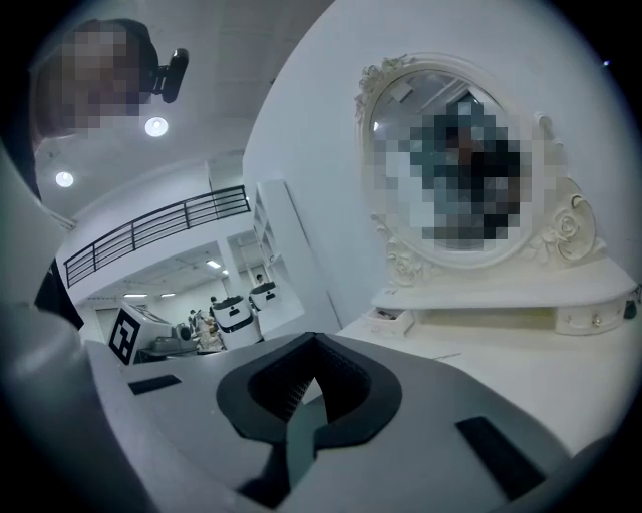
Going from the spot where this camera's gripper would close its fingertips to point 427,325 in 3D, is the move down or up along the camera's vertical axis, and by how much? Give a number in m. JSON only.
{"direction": "down", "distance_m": 0.164}

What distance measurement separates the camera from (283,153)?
1.12m

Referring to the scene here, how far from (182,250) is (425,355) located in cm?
397.1

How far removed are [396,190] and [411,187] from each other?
0.191 ft

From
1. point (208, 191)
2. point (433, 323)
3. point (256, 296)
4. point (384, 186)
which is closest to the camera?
point (433, 323)

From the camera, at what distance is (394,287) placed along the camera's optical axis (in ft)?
1.93

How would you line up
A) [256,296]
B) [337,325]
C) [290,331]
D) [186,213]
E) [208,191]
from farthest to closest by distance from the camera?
[208,191]
[186,213]
[256,296]
[337,325]
[290,331]

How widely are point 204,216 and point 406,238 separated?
3945 millimetres

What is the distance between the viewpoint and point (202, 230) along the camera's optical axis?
281.9 cm

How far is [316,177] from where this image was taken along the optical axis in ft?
2.81

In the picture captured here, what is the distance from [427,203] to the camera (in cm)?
41.4

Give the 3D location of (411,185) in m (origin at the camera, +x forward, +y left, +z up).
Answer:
(0.437, -0.309, 0.240)

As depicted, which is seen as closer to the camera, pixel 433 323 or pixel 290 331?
pixel 433 323

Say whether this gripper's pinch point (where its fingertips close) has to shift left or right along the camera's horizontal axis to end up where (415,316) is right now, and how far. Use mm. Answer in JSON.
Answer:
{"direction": "right", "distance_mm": 322}

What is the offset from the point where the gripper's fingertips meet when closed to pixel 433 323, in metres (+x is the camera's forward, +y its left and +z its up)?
(0.288, -0.370, -0.157)

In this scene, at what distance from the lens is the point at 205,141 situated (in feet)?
8.86

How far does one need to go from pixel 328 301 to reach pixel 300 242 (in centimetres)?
53.3

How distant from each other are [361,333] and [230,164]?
514.5 cm

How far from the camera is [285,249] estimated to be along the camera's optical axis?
1178mm

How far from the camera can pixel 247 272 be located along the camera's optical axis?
378.4 cm

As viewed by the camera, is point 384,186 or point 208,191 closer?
point 384,186

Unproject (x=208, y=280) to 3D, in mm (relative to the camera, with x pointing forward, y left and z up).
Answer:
(3671, 3113, -637)

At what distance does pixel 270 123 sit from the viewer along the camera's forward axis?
1154 millimetres

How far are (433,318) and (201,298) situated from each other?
192.12 inches

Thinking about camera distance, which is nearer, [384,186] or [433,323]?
[433,323]

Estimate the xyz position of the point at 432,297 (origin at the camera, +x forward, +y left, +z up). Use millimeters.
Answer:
(391, -343, -121)

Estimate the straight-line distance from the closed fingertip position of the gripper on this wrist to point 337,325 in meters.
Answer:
1.24
